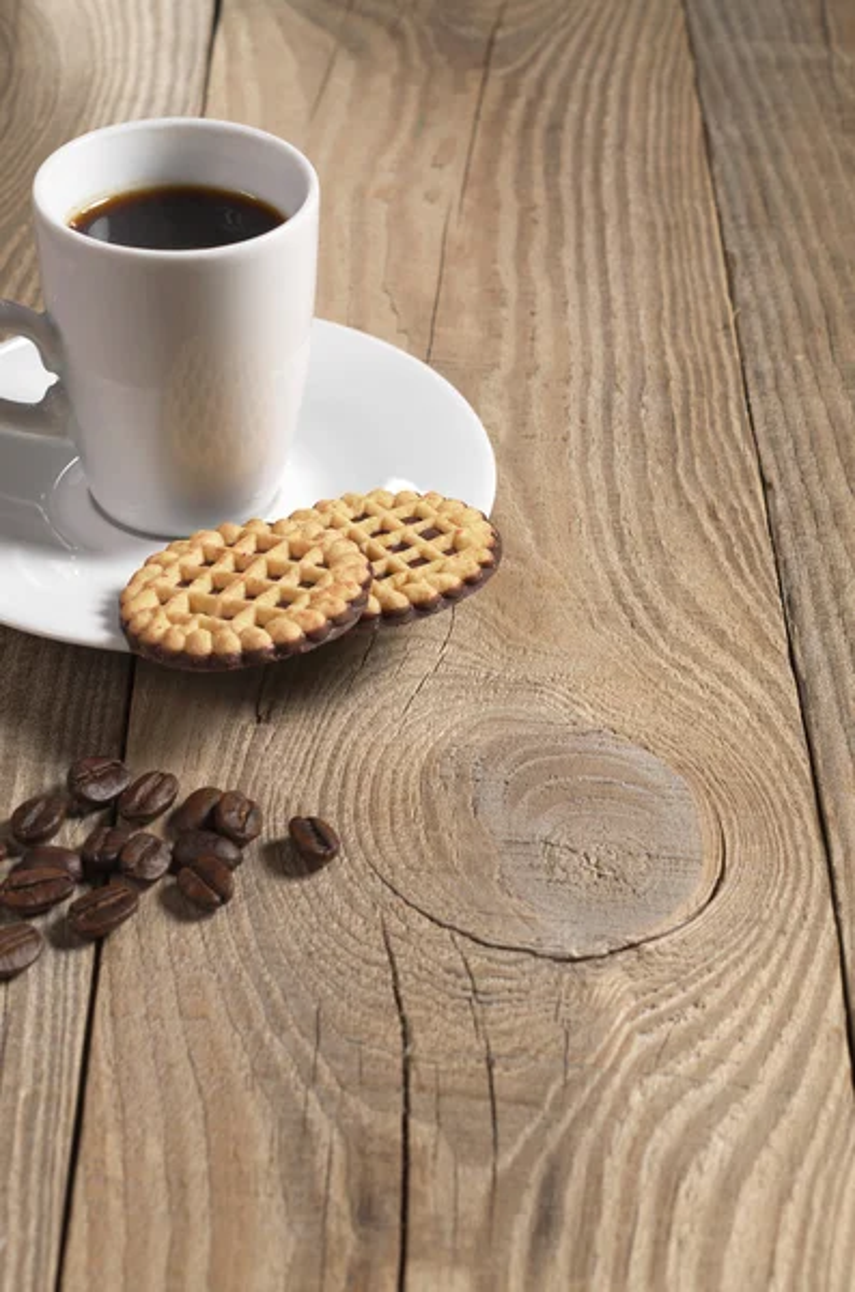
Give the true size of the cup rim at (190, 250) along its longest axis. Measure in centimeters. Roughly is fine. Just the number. 6
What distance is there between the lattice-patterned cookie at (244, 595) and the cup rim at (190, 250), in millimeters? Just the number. 79
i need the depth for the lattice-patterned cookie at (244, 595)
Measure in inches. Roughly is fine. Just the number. 22
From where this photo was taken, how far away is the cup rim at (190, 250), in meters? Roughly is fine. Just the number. 0.55
